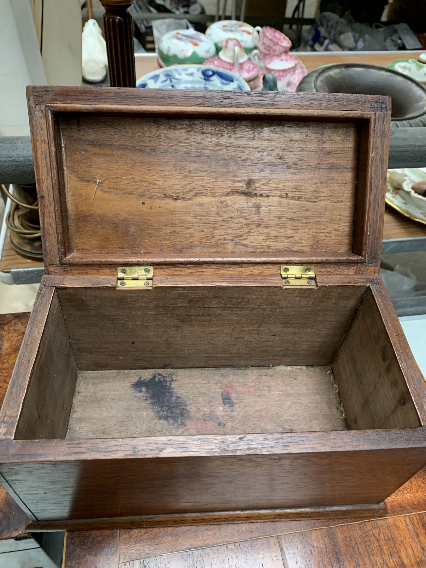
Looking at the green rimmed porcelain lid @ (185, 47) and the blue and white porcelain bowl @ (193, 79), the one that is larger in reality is the blue and white porcelain bowl.
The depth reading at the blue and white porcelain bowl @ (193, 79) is four feet.
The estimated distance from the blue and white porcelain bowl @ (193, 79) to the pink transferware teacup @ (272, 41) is one foot.
